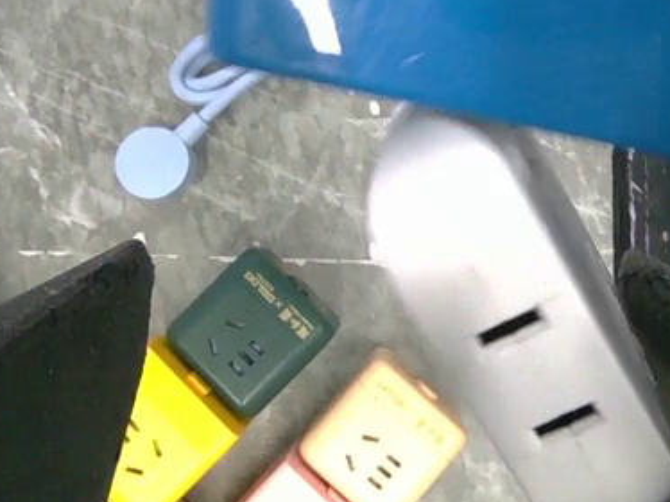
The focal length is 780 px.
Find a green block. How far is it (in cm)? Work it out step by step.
Position in the image: (251, 337)
Edges: (202, 380), (301, 281)
Size in the image = sqrt((301 - 202)**2 + (380 - 281)**2) = 140 px
Physical size ~ 6.1 cm
Distance = focal length * physical size / size in the image = 780 * 6.1 / 140 = 34.0 cm
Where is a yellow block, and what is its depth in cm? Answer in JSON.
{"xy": [180, 425], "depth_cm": 33.3}
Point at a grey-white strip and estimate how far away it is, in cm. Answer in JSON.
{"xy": [520, 330], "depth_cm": 8.1}
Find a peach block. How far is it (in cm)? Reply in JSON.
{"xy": [384, 445], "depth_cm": 34.3}
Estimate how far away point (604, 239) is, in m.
0.427
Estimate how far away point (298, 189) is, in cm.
41.7
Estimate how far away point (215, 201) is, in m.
0.413
